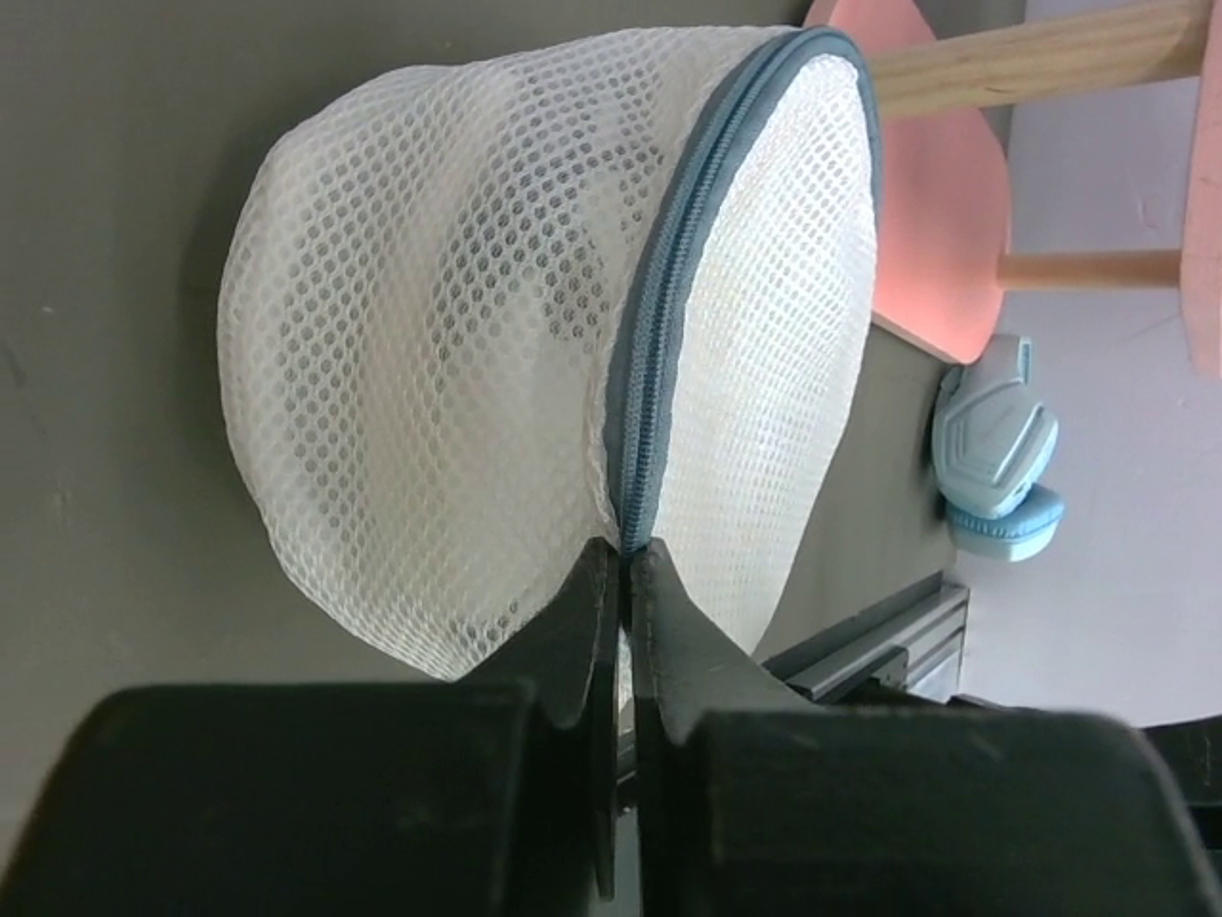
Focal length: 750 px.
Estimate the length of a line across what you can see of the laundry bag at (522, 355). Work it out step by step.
Real size ≈ 17.1 cm
Endpoints: (221, 385), (867, 322)
Size in pixels = √((867 - 221)² + (385 - 322)²) = 649 px
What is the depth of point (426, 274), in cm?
14.2
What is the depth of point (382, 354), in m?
0.148
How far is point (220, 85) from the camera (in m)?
0.182
